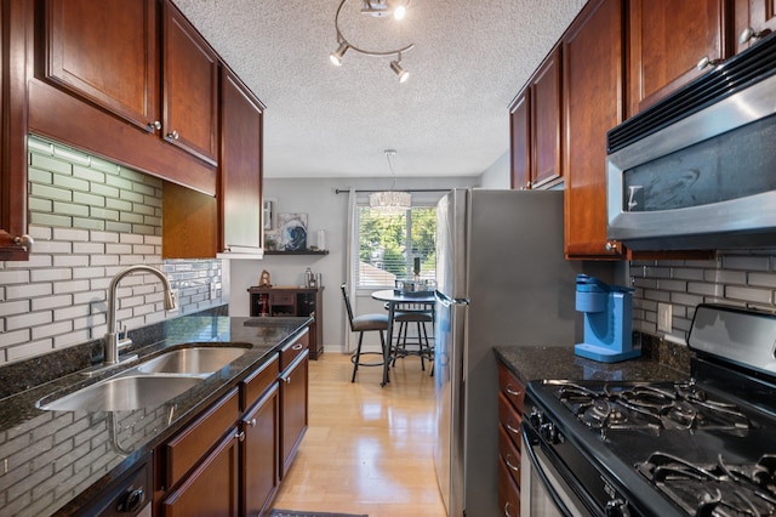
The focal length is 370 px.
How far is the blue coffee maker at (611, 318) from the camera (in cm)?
155.3
